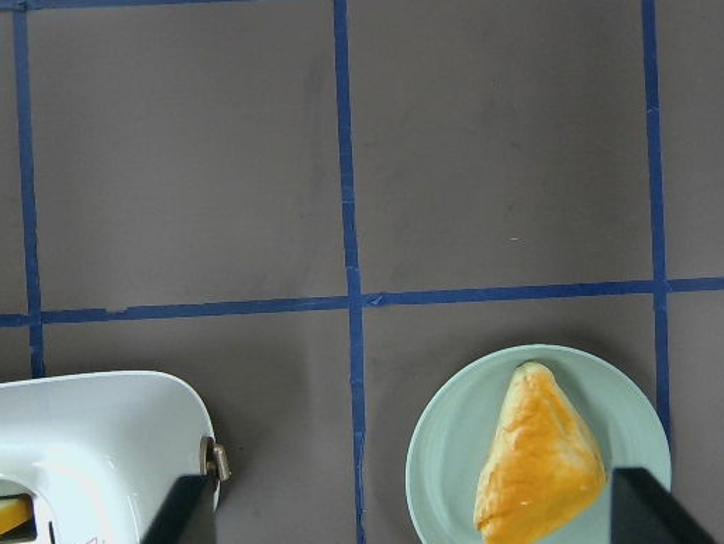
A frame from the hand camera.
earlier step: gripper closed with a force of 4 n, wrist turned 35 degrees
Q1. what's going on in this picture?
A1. a golden triangular pastry sits on a pale green plate, with a white rounded object to the left, on a grey surface marked with a grid of blue tape.

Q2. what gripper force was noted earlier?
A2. 4 n

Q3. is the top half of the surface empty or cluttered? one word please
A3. empty

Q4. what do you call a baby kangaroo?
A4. a joey

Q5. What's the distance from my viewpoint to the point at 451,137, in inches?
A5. About 19.6 inches.

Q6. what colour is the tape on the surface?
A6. blue

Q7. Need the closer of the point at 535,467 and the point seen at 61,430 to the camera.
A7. It's the point seen at 61,430.

